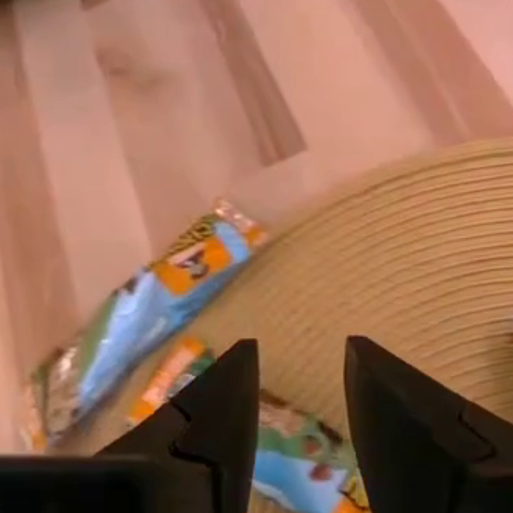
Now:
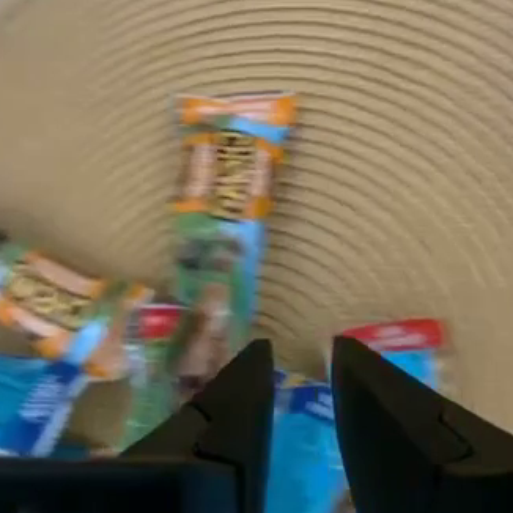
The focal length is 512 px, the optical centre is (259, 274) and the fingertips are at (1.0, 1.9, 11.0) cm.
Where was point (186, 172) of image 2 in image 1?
out of view
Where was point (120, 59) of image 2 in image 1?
[437, 269]
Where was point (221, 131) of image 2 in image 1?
out of view
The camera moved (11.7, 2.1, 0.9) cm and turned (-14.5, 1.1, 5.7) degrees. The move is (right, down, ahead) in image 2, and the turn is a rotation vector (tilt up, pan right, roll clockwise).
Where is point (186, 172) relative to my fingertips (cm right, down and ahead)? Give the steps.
In image 1: out of view, so can't triangulate
Depth ≈ 16.0 cm
Right of the camera = (x - centre x) * depth / focal length = (186 - 259) * 16.0 / 512 = -2.3 cm
Down from the camera = (y - centre y) * depth / focal length = (172 - 274) * 16.0 / 512 = -3.2 cm
Offset = (right, down, depth) - fingertips = (-2.3, -3.2, 16.0) - (1.0, 1.9, 11.0) = (-3.3, -5.1, 5.0) cm
Is that point where the fingertips would close? no
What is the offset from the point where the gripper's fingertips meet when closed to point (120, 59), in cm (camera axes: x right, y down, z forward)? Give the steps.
In image 1: (437, 269)
Lens distortion: small
Without the rotation = (437, 269) rotated by (14.5, -1.1, -5.7) degrees = (425, 119)
Shift in x = 425 - 120 = 305 px
Pixels from centre = 425 - 259 = 166 px
Depth = (focal length * move right - pixels from centre * move ahead) / shift = (512 * 11.7 - 166 * 0.9) / 305 = (5990.4 - 149.4) / 305 = 5841 / 305 = 19.2 cm
Right of the camera = (x - centre x) * depth / focal length = (120 - 259) * 19.2 / 512 = -5.2 cm
Down from the camera = (y - centre y) * depth / focal length = (59 - 274) * 19.2 / 512 = -8.1 cm
Offset = (right, down, depth) - fingertips = (-5.2, -8.1, 19.2) - (1.0, 1.9, 11.0) = (-6.2, -10.0, 8.2) cm
Is that point where the fingertips would close? no
